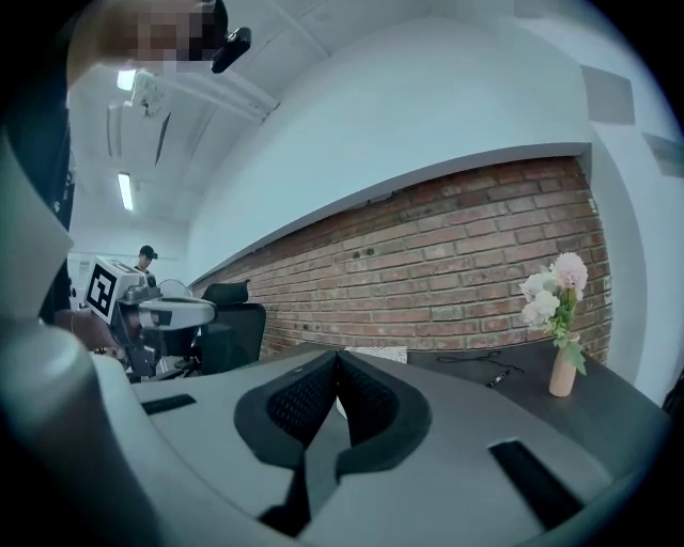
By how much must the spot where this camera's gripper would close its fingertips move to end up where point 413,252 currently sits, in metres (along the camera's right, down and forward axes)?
(0.292, -0.132, 0.510)

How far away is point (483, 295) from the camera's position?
1.537 ft

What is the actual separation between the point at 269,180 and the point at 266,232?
38.2 cm

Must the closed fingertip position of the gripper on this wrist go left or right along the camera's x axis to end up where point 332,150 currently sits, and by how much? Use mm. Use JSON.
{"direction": "left", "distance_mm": 38}

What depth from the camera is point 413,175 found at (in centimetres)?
51.4

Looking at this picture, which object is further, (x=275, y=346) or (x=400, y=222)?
(x=275, y=346)

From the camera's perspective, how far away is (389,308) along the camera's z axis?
0.66m

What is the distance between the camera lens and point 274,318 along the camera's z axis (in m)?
1.11

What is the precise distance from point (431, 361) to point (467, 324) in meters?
0.19

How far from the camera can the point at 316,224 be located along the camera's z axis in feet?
2.94

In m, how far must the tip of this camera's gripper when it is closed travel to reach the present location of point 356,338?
0.69

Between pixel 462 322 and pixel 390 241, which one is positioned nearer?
pixel 462 322

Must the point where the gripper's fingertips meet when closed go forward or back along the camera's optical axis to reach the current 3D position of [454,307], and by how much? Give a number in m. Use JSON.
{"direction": "forward", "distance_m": 0.418}

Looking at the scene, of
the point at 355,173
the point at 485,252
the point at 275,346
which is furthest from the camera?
the point at 275,346

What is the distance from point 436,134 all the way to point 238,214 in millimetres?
1467

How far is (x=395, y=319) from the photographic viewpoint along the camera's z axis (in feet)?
2.12

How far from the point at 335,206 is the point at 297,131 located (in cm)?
67.9

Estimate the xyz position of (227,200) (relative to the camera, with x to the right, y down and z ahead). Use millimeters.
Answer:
(-1230, -772, 1432)

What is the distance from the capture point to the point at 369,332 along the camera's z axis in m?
0.71

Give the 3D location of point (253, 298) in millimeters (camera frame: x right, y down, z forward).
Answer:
(-761, 226, 1284)

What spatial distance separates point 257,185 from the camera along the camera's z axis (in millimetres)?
1065

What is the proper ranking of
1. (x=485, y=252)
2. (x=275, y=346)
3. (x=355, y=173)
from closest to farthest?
1. (x=485, y=252)
2. (x=355, y=173)
3. (x=275, y=346)

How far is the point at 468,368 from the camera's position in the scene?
0.38 meters

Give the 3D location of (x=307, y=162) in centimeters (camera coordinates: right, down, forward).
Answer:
(-18.9, -59.5, 76.9)

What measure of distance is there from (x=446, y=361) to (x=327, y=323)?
22.83 inches

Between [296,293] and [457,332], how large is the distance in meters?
0.86

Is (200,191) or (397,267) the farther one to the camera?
(200,191)
